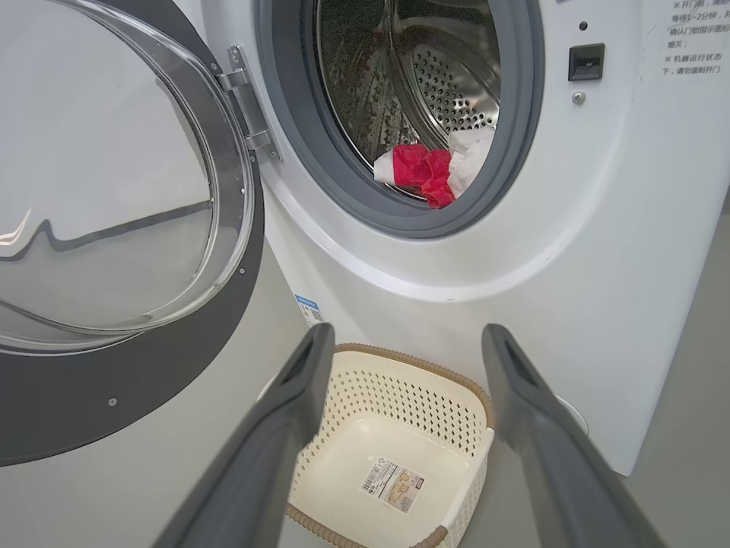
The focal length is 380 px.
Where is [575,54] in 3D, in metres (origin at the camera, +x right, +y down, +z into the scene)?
(0.134, -0.141, 0.226)

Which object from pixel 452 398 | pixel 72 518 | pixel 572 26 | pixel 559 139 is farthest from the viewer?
pixel 72 518

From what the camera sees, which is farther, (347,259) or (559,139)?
(347,259)

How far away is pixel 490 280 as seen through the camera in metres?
0.37

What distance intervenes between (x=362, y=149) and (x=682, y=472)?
559mm

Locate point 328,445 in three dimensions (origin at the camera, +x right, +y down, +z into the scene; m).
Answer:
(-0.055, 0.255, 0.563)

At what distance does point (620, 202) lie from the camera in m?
0.24

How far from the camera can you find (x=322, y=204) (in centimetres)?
50.7

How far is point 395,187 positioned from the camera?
1.568 ft

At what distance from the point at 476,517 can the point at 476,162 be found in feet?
1.33

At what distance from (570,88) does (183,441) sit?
0.73 metres

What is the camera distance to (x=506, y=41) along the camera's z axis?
24.5 centimetres

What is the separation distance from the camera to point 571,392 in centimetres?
37.7

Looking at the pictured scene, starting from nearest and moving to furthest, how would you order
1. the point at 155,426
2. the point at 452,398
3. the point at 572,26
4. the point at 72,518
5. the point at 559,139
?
the point at 572,26
the point at 559,139
the point at 452,398
the point at 72,518
the point at 155,426

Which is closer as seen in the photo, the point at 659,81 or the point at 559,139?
the point at 659,81

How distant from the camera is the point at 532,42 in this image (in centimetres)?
23.9

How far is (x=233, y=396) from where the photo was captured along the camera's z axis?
0.70 m

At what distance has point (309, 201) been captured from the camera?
1.708ft

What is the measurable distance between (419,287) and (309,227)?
0.19 metres

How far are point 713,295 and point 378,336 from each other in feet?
1.89

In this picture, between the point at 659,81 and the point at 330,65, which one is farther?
the point at 330,65

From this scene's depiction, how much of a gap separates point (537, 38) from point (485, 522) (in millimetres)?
481

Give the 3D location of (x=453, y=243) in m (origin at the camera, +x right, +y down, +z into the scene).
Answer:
(0.094, -0.032, 0.394)
